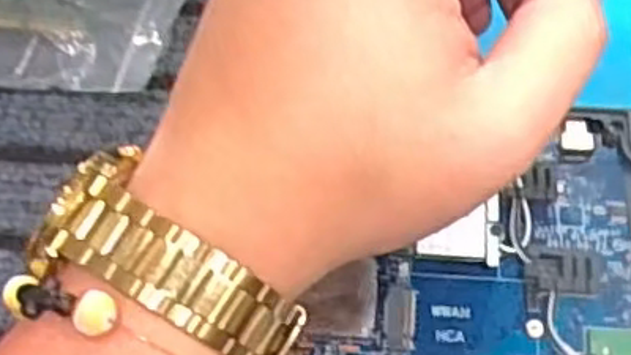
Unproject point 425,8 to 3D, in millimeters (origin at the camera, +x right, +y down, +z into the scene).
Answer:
(25, -38, 220)

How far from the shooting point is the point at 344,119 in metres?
0.220

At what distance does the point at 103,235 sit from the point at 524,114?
10.6cm

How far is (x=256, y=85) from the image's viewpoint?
0.228m

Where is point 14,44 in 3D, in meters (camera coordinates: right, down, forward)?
(-0.113, -0.049, 0.367)

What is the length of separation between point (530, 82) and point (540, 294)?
88 millimetres

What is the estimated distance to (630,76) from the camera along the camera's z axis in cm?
35.4

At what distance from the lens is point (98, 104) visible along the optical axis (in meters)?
0.366

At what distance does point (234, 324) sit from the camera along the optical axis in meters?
0.229

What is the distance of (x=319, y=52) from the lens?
220 millimetres

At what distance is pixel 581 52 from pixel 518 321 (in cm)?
9.3

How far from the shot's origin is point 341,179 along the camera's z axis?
22.3 centimetres

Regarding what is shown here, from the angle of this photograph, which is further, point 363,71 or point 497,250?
point 497,250

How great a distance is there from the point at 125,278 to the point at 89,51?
0.157 meters

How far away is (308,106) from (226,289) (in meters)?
0.048

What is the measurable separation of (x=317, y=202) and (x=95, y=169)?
6.0 centimetres

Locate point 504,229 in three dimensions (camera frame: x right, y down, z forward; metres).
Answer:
(0.061, 0.017, 0.307)

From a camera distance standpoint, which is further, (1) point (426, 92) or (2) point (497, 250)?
(2) point (497, 250)

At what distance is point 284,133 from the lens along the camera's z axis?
225 mm

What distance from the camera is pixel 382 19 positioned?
21.7cm
